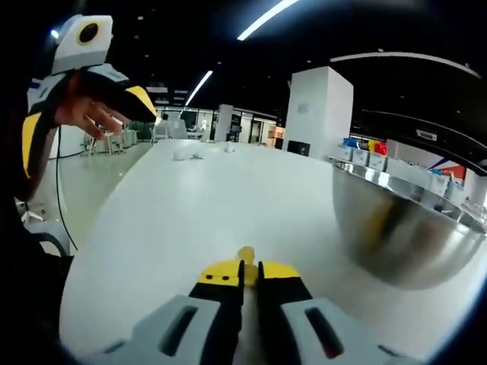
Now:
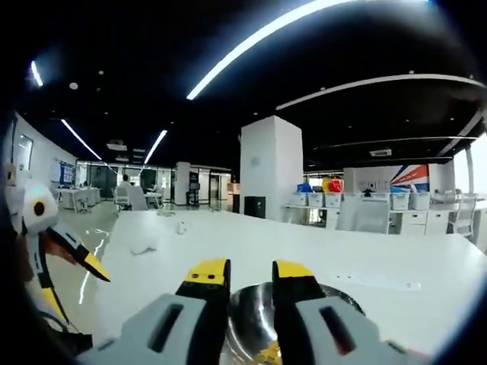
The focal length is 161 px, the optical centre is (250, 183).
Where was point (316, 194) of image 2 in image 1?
[361, 151]
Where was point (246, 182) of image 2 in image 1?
[292, 128]
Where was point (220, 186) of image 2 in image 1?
[261, 132]
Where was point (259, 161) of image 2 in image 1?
[308, 109]
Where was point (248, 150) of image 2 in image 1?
[297, 96]
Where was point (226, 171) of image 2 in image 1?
[270, 118]
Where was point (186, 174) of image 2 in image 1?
[229, 116]
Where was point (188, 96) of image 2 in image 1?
[239, 37]
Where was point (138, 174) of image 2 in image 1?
[178, 116]
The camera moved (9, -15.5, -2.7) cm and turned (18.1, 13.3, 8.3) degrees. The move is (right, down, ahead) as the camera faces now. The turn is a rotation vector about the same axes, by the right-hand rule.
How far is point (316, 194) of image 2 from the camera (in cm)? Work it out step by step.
Match in image 1: (361, 151)
Lens distortion: too large to triangulate
Estimated depth: about 239.9 cm
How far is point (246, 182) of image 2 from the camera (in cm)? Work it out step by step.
Match in image 1: (292, 128)
Lens distortion: small
With the camera's turn undone = (292, 128) rotated by (-18.1, -13.3, -8.3) degrees = (248, 179)
Disparity in y = 179 - 182 = -3 px, too small to triangulate
Estimated depth: about 351.0 cm
